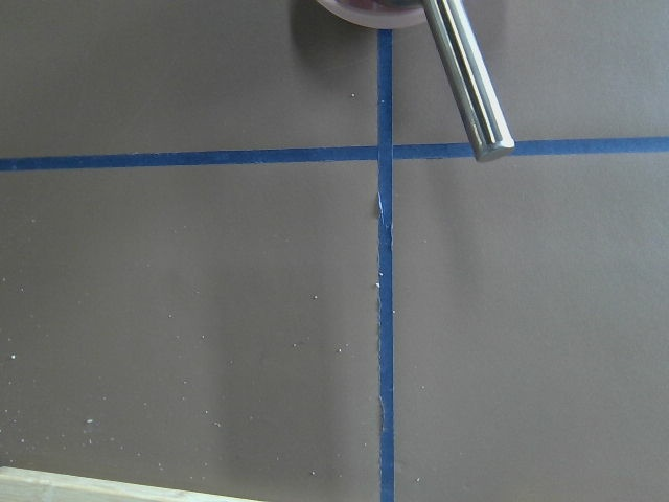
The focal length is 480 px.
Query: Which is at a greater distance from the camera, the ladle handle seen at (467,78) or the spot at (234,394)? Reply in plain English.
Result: The spot at (234,394).
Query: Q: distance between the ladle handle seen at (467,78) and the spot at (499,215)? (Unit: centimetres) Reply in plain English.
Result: approx 13.1 centimeters
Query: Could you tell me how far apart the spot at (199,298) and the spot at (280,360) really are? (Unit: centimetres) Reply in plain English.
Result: They're about 7.7 centimeters apart.
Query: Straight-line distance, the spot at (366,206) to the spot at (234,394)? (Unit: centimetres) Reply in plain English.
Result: I get 17.3 centimeters.
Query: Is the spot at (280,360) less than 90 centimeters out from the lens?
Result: Yes.
